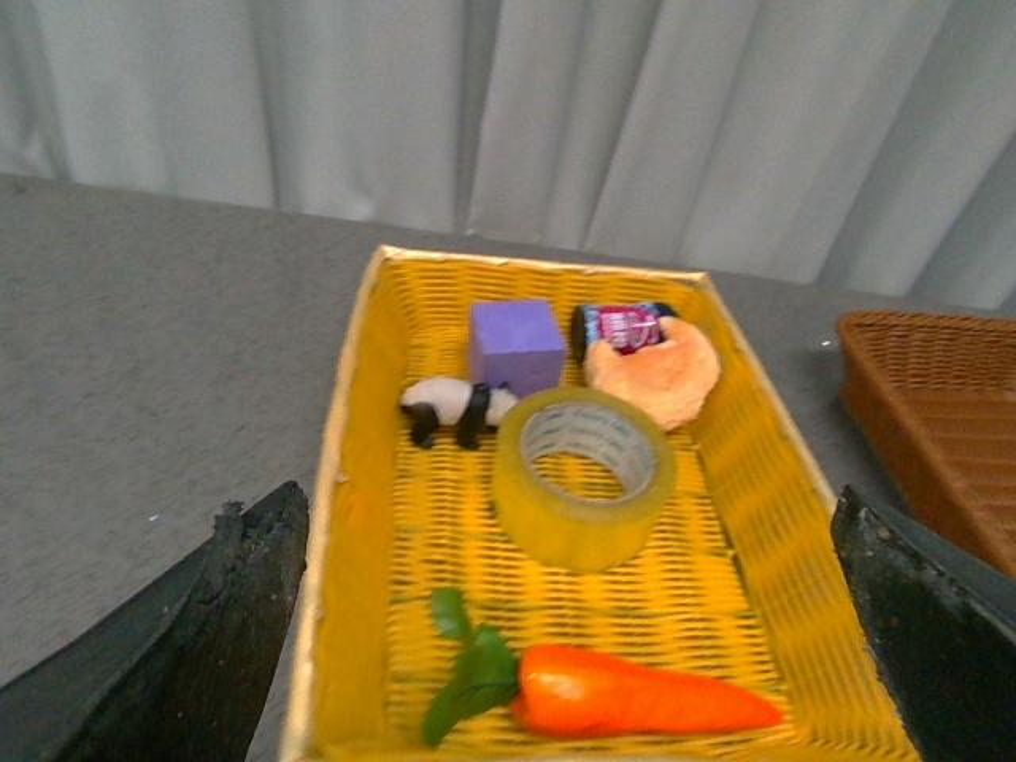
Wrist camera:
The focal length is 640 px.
- Suppose the photo fades out column by column, beginning on the right. Is the brown basket at pixel (x=929, y=384) gone before the middle of the picture?
- Yes
- Would the yellow basket at pixel (x=735, y=594) appear on the left or right if this photo were shown mirrored?
- Left
- If only the left half of the picture were blacked out, would the brown basket at pixel (x=929, y=384) be mostly blacked out too?
- No
